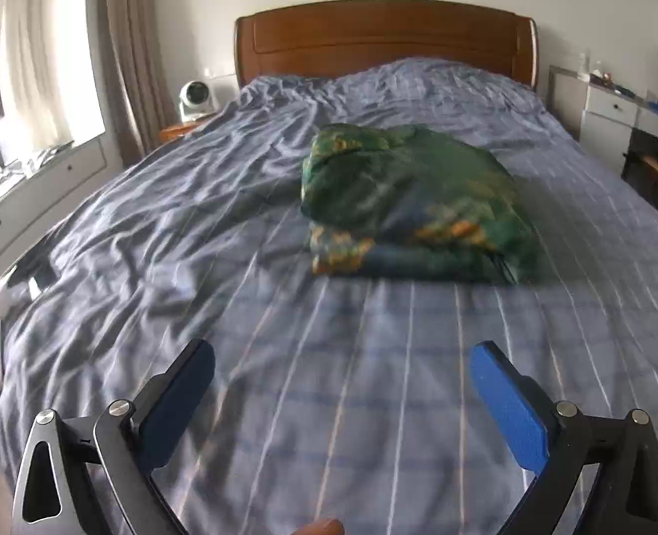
Is the green garment seen at (413, 212) or the bed seen at (194, 234) the nearer one? Tell me briefly.
The green garment.

How much more remote from the camera is the point at (119, 207) than the point at (118, 239)? Tell me briefly.
Depth difference is 9.9 centimetres.

distance from camera to the point at (416, 356)? Tell me briefly.
24.8 centimetres.

Tell me the distance between the bed seen at (194, 234) and the point at (195, 186). Tell me briefly.
My estimate is 21.5 centimetres.

How far from the green garment seen at (413, 212) is the point at (501, 277)? Tell me briefly.
About 12.5 centimetres.

